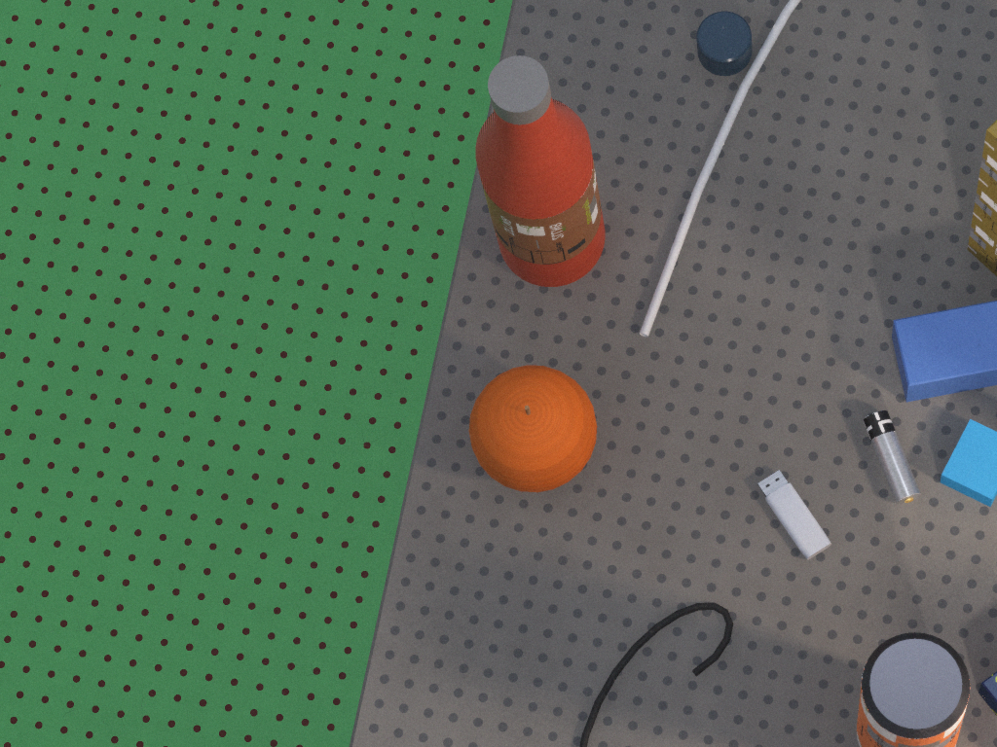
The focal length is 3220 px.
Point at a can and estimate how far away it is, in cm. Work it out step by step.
Location: (912, 693)
Endpoints: (861, 689), (969, 689)
Size in pixels = 969 - 861 = 108 px
Physical size ~ 5.3 cm
Depth = focal length * physical size / size in pixels = 3220 * 5.3 / 108 = 158.0 cm
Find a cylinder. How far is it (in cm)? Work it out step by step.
Location: (724, 43)
Endpoints: (723, 11), (723, 75)
Size in pixels = 75 - 11 = 64 px
Physical size ~ 3.6 cm
Depth = focal length * physical size / size in pixels = 3220 * 3.6 / 64 = 181.1 cm
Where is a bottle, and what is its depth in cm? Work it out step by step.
Location: (538, 178)
Endpoints: (482, 182), (592, 160)
Size in pixels = sqrt((592 - 482)**2 + (182 - 160)**2) = 112 px
Physical size ~ 5.8 cm
Depth = focal length * physical size / size in pixels = 3220 * 5.8 / 112 = 166.8 cm
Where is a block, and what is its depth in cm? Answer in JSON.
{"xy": [974, 464], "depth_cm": 173.0}
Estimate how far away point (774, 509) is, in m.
1.744
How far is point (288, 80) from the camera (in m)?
2.572
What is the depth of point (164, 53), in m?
2.588
